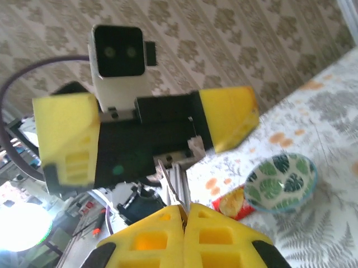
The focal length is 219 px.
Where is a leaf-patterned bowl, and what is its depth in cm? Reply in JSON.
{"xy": [279, 180], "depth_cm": 40.4}
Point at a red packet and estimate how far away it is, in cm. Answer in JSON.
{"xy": [234, 203], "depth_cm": 43.9}
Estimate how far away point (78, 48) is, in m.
0.649
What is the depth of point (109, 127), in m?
0.172
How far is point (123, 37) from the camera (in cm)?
18.1
